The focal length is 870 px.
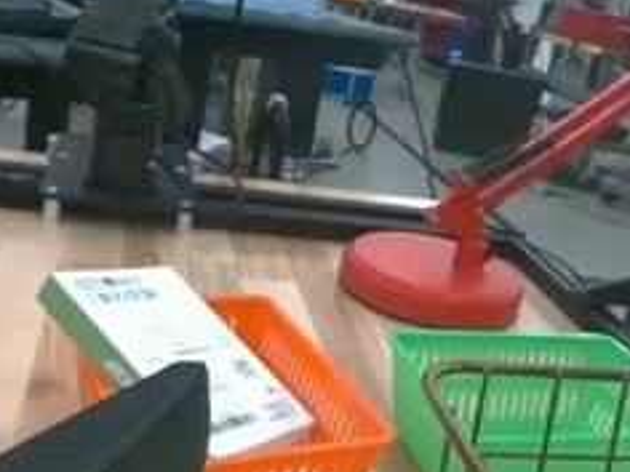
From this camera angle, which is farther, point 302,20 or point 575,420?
point 302,20

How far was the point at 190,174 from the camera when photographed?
0.783 m

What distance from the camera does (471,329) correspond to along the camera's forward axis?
647 millimetres

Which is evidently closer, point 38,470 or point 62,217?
point 38,470

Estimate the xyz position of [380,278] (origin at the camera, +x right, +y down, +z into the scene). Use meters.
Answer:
(0.051, 0.033, 0.659)

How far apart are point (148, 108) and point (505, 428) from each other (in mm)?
410

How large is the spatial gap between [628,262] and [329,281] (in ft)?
10.121

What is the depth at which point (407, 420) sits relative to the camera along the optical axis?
46.6cm

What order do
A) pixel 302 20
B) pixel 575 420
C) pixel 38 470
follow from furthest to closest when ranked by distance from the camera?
pixel 302 20 → pixel 575 420 → pixel 38 470

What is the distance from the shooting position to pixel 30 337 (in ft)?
1.726

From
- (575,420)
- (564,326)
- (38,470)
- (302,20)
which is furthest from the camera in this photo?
(302,20)

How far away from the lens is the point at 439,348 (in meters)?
0.477

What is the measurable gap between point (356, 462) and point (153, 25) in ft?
1.461

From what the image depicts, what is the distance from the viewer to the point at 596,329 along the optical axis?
66.7cm

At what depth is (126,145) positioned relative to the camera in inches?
29.21

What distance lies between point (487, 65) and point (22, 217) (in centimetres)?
402.7

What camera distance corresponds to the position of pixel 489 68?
14.392 feet

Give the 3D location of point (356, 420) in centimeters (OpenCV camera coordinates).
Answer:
(2.0, 8.4, 39.5)

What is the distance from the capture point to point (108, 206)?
0.733 meters

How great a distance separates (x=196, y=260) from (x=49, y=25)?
0.601 meters

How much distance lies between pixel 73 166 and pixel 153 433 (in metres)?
0.708

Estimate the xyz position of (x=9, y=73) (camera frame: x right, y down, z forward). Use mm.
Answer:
(-363, -195, 1068)

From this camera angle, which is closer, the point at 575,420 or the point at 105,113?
the point at 575,420
